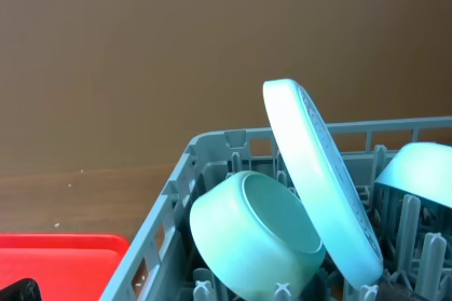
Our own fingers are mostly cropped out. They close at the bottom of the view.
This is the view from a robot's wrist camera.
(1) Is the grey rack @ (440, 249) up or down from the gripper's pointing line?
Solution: down
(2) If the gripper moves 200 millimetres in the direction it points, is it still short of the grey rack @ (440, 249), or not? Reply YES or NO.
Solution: NO
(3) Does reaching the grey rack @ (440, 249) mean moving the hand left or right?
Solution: right
